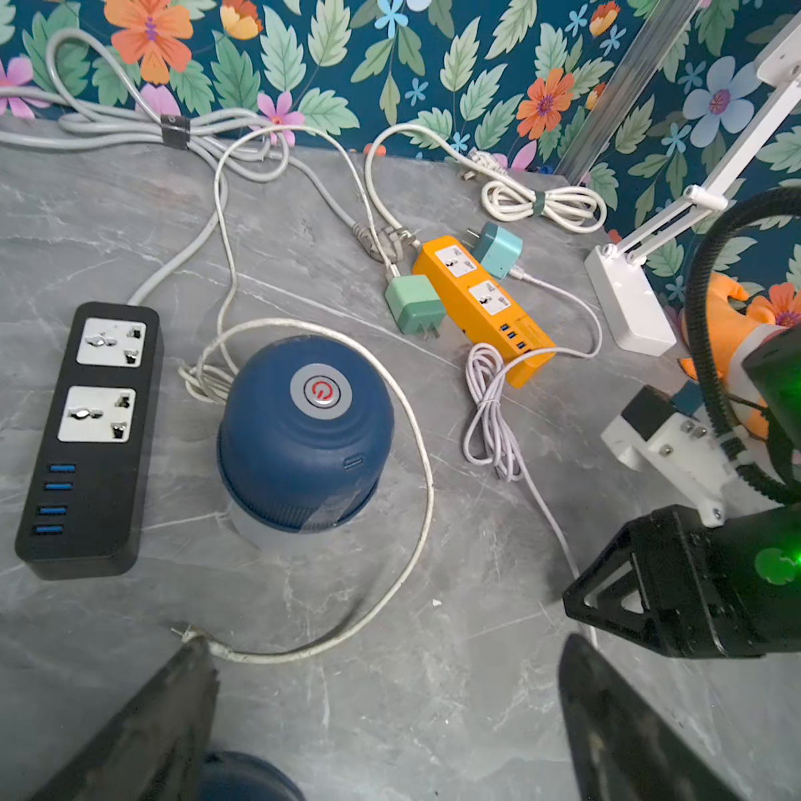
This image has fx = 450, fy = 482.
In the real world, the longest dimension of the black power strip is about 0.158m.
